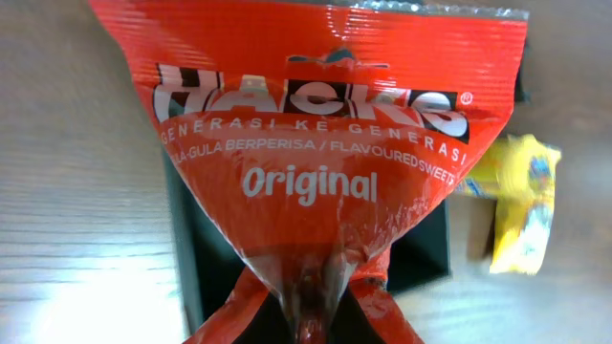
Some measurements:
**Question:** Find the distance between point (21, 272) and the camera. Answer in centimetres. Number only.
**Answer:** 18.9

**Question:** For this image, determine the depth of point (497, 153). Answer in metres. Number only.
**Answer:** 0.284

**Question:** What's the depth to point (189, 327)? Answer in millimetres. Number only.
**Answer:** 232

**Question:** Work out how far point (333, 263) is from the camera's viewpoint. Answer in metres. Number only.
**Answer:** 0.076

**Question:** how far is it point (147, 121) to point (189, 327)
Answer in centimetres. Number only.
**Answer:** 15.5

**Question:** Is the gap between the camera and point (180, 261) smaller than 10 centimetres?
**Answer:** No.

